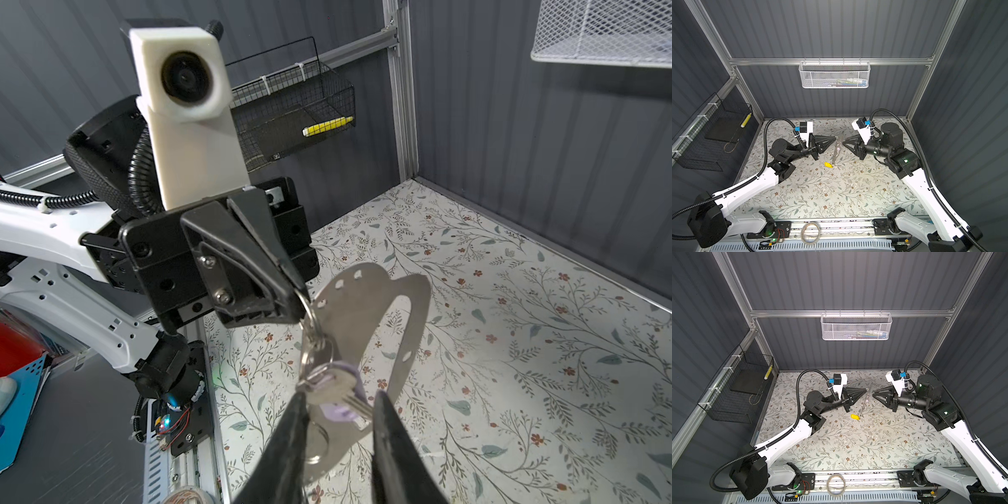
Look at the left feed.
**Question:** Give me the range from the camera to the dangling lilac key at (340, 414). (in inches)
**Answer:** Looks like 4.3 in.

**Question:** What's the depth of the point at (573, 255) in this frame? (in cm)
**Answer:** The camera is 55.2 cm from the point at (573, 255).

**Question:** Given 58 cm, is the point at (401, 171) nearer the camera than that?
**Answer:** no

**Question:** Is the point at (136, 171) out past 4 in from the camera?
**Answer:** yes

